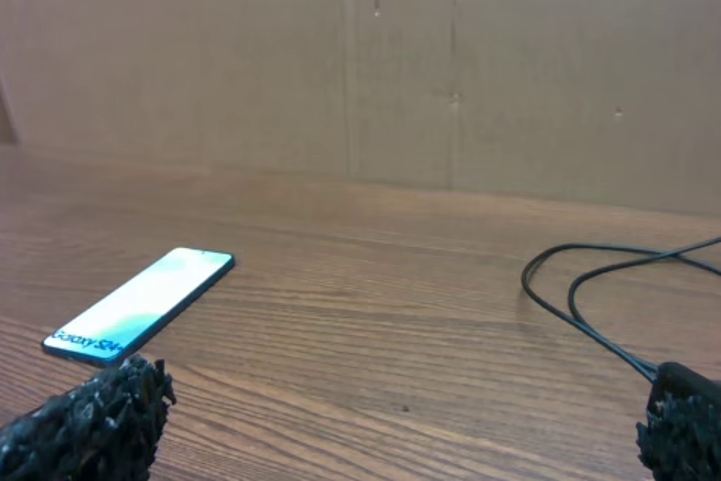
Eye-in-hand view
What's the sideways correction so the jaws line up with the phone near [114, 328]? Roughly is fine. Say it as you would aloud. left twenty-four centimetres
Estimate the camera's range to the phone near [114, 328]. Roughly is fine. Say it as you would aloud. forty centimetres
